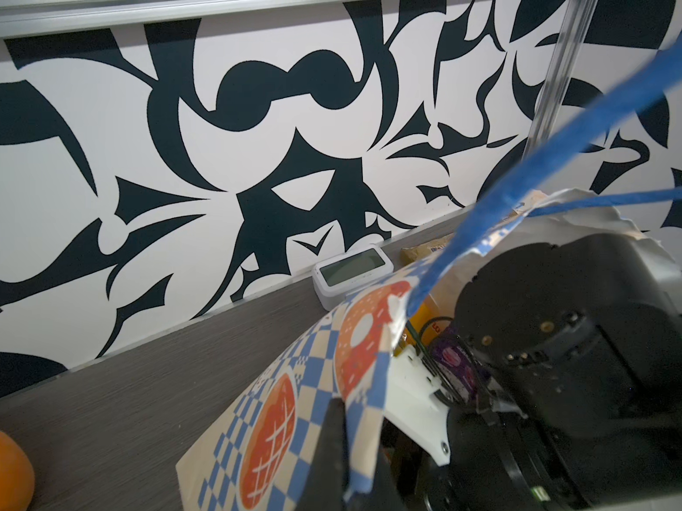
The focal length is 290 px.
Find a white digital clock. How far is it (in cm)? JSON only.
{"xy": [353, 269], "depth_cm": 50.9}
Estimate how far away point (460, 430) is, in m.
0.161
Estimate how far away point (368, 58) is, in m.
0.469
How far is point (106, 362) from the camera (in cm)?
45.5
